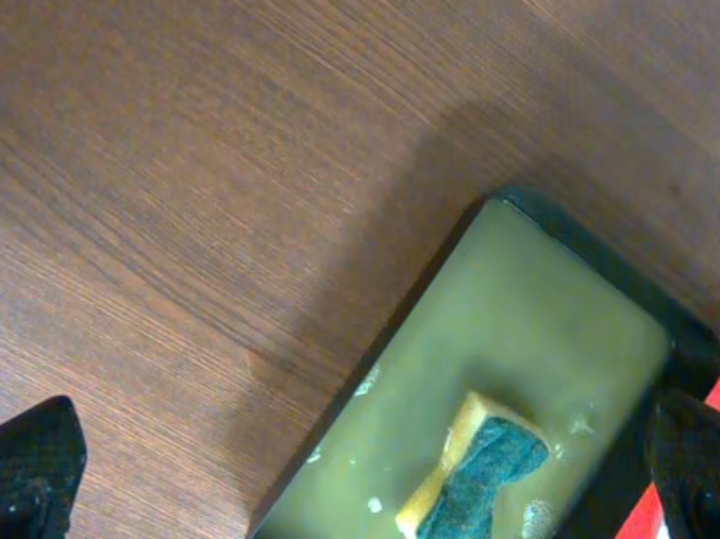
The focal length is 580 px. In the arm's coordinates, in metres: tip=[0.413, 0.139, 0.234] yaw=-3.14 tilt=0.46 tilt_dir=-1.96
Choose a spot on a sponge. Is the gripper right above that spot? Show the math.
Sponge: at (496, 451)
Where the gripper would land: (290, 268)
Offset right in the image ≈ 0.117 m
Offset up in the image ≈ -0.105 m
Image right, in the arm's axes = (cos(yaw), sin(yaw)) = (cos(-3.14), sin(-3.14)) = (-1.000, -0.002)
Image up, in the arm's axes = (-sin(yaw), cos(yaw)) = (0.002, -1.000)
Move = offset right * image right + offset up * image up = 0.117 * (-1.000, -0.002) + (-0.105) * (0.002, -1.000) = (-0.117, 0.105) m
Goal = tip + move = (0.413, 0.139) + (-0.117, 0.105) = (0.296, 0.244) m
Distance to move = sqrt((-0.117)^2 + 0.105^2) = 0.157 m
Lined up (within 0.02 m)? 0.157 >= 0.02, so no
